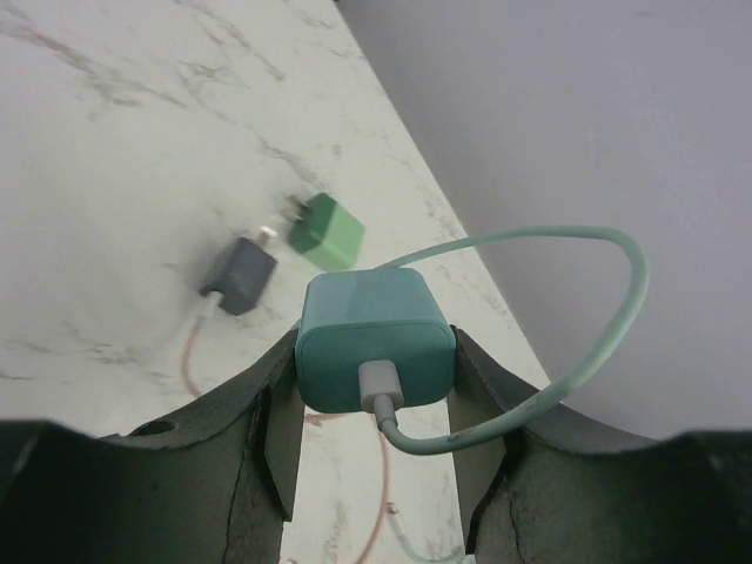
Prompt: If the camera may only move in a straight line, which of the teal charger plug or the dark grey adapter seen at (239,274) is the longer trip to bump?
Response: the dark grey adapter

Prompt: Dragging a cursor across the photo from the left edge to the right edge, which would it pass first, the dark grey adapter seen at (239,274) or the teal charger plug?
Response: the dark grey adapter

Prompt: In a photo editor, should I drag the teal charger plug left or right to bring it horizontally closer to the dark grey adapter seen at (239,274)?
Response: left

